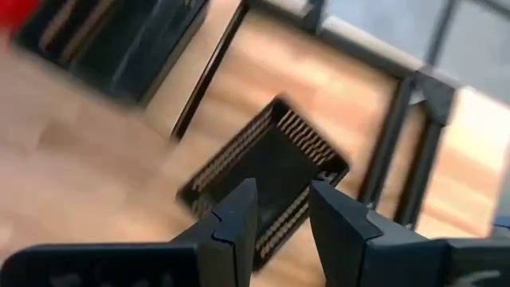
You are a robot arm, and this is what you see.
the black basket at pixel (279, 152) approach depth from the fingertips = 215 millimetres.
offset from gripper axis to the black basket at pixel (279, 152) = Right by 15 millimetres, down by 73 millimetres.
